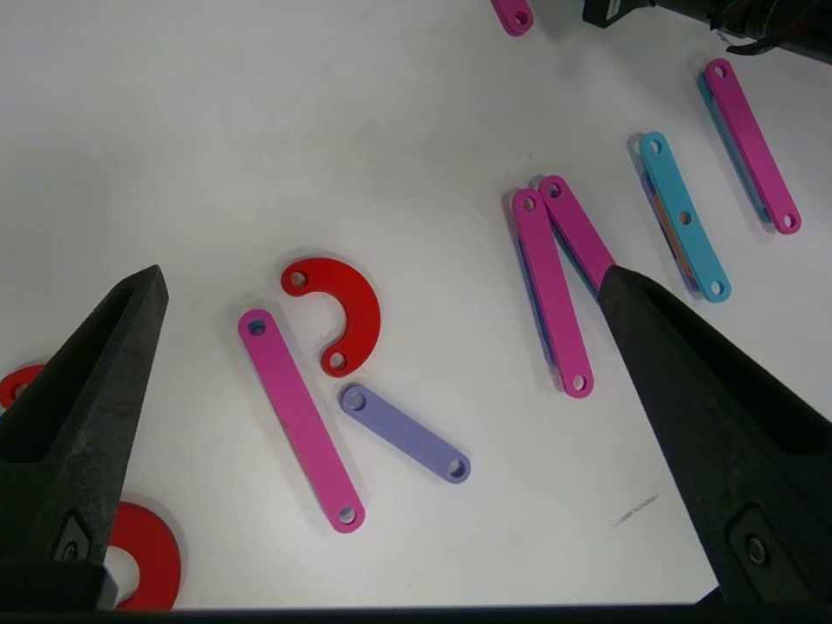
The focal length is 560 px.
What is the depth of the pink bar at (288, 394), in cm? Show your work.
Actual size: about 13.1 cm
Endpoints: (248, 311), (353, 530)
Size in the image = sqrt((353 - 248)^2 + (530 - 311)^2) = 243 px
Distance from the camera = focal length * actual size / size in the image = 560 * 13.1 / 243 = 30.2 cm
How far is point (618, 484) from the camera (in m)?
0.348
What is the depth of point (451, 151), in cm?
34.1
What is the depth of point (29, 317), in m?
0.284
